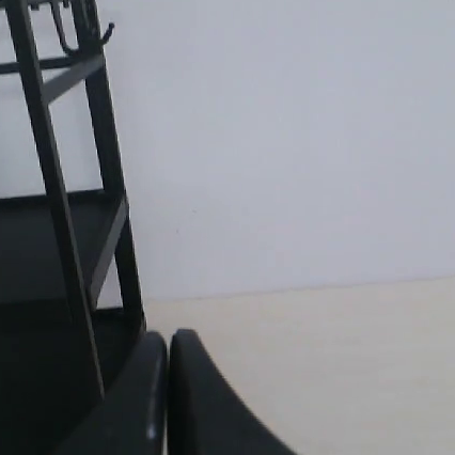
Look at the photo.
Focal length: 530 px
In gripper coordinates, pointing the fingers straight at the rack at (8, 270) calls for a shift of 12.6 cm to the left and 10.6 cm down.
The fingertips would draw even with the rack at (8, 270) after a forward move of 28.2 cm.
